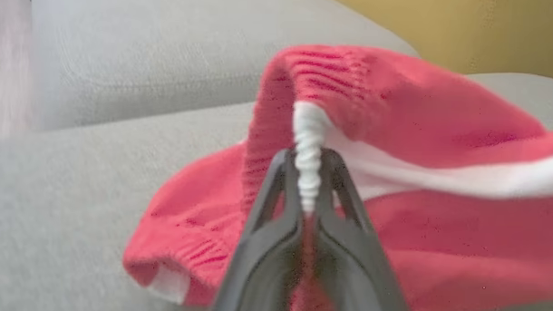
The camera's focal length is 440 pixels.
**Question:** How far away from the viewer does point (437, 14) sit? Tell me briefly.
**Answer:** Depth: 733 millimetres.

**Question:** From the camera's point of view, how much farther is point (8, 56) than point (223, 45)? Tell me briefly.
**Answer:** Something like 725 millimetres.

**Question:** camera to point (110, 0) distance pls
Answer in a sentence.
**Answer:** The camera is 682 millimetres from point (110, 0).

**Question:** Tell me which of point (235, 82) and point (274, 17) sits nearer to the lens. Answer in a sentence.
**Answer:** Point (235, 82) is closer to the camera.

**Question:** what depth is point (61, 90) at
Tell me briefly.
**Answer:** Depth: 529 millimetres.

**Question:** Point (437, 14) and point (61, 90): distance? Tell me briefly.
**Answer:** Somewhere around 590 millimetres.

